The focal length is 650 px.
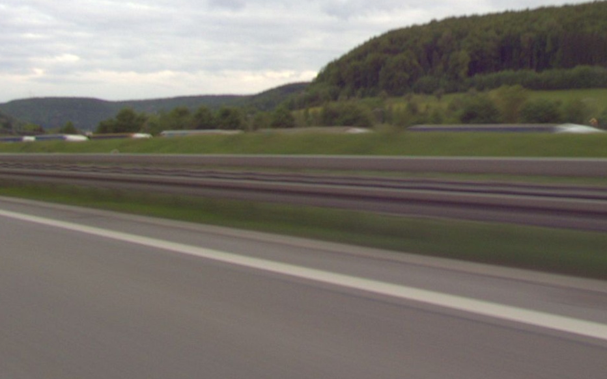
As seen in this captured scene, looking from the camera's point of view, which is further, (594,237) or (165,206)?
(165,206)

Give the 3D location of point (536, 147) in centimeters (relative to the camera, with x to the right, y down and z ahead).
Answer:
(1150, -196, 3073)

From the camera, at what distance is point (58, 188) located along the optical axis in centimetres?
1976

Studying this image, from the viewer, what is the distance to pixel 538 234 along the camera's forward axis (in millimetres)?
8045

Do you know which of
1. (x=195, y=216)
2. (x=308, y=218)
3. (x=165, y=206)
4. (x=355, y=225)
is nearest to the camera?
(x=355, y=225)

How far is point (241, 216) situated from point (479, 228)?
4.68 metres

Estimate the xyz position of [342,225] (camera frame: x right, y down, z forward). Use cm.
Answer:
(63, 54, 1026)

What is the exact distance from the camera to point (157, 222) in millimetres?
12758

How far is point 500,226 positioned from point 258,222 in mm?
5343

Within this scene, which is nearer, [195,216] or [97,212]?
[195,216]

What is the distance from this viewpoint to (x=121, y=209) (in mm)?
14646

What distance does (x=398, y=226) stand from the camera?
995cm

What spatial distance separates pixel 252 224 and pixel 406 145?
1076 inches

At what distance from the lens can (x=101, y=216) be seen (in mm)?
14539

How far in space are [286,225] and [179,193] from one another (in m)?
2.70

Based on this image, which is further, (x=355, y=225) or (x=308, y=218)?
(x=308, y=218)

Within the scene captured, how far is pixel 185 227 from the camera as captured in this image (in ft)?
39.0

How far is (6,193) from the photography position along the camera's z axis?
67.3ft

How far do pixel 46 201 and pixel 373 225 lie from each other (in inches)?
439

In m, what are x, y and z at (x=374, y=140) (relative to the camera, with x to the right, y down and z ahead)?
(4.50, -2.98, 40.47)

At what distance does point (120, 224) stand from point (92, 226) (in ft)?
1.54

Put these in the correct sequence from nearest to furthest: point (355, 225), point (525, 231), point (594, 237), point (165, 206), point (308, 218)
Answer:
point (594, 237) → point (525, 231) → point (355, 225) → point (308, 218) → point (165, 206)

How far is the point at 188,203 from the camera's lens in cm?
1325
